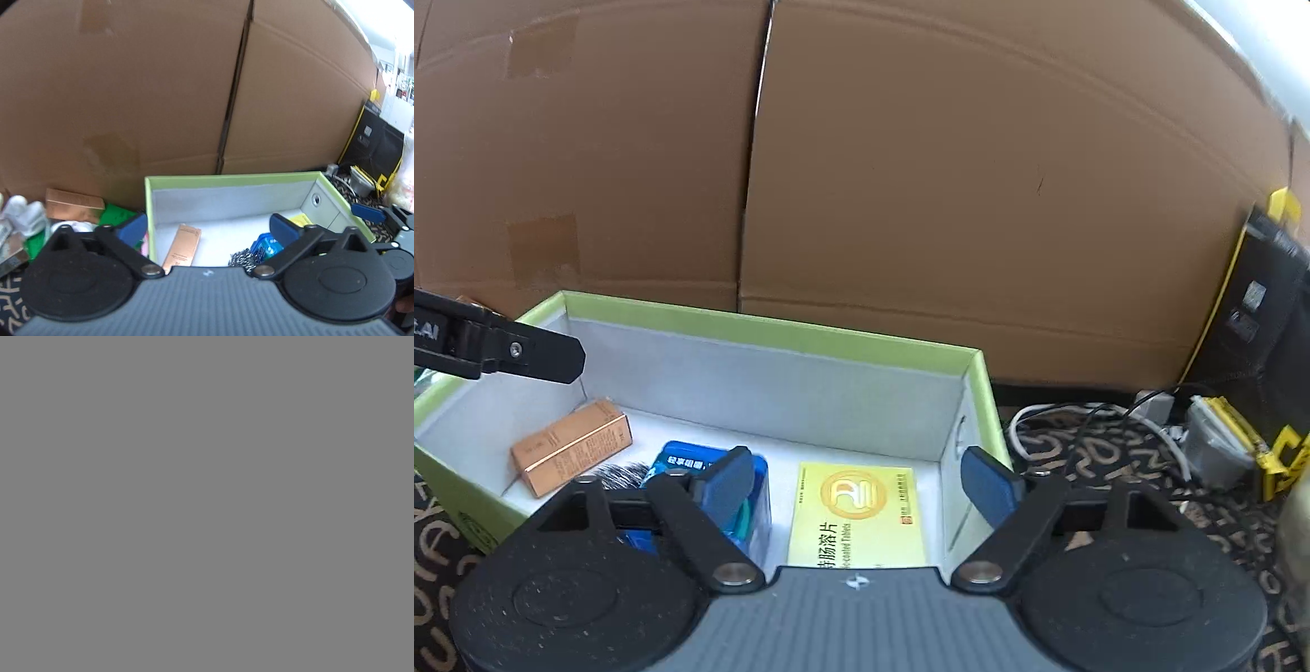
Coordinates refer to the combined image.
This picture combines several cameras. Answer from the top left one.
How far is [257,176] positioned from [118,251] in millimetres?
215

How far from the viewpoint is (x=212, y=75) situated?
216 millimetres

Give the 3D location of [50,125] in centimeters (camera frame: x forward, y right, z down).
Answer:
(16.0, -17.5, -5.0)

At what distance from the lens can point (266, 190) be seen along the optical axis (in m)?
0.27

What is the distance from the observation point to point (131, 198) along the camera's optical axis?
260mm

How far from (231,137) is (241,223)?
0.13 m

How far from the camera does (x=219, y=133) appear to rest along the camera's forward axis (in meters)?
0.27

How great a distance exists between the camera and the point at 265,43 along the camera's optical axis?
0.21 meters

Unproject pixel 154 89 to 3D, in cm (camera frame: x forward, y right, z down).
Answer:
(19.9, -5.9, -8.9)

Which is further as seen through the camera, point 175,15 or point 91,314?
point 175,15

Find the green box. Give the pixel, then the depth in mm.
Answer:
(233, 178), 246 mm

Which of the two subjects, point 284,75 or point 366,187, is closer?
point 284,75

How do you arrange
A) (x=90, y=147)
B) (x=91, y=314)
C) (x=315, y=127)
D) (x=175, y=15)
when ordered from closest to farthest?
(x=91, y=314) < (x=175, y=15) < (x=90, y=147) < (x=315, y=127)

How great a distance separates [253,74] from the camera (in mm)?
232

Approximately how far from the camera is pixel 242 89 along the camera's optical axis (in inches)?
9.48

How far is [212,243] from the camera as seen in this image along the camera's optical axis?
250mm

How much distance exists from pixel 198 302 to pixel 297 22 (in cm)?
32.5

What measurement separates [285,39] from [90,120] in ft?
0.89
